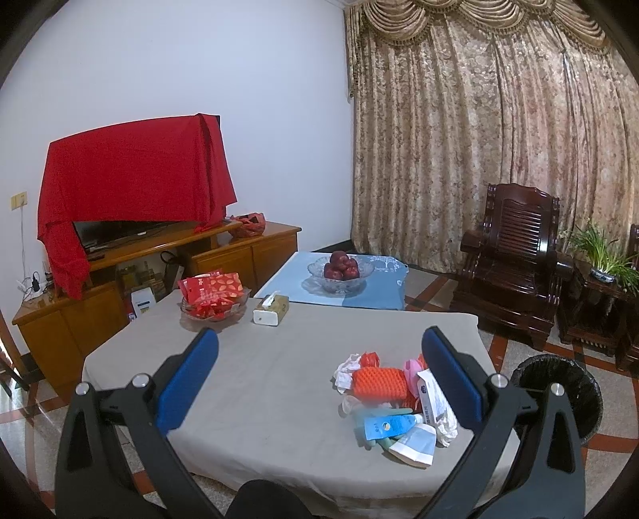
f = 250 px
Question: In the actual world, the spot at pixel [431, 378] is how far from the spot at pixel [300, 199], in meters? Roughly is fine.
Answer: 2.1 metres

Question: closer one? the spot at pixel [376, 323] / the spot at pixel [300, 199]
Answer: the spot at pixel [376, 323]

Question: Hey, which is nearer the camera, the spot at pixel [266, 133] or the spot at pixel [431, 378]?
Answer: the spot at pixel [431, 378]

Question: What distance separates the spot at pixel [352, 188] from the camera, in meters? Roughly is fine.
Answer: 2.9 metres

